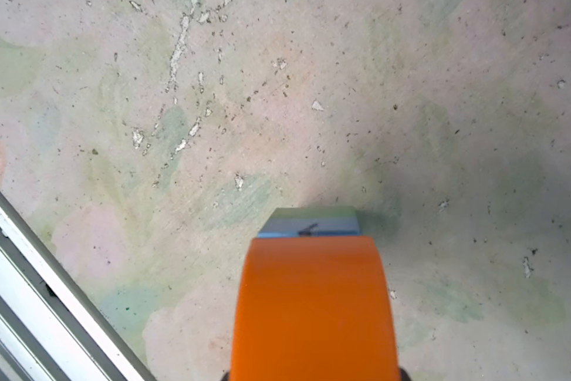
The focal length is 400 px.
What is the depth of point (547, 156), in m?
0.23
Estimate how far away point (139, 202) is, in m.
0.24
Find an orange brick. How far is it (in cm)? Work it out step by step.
Position in the image: (313, 343)
Endpoints: (231, 367), (398, 367)
Span in the image = 398 − 231 = 167 px
True span ≈ 3.1 cm
Distance from the camera = focal length × true span ÷ span in the image = 400 × 3.1 ÷ 167 = 7.4 cm
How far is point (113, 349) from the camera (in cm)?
25.3
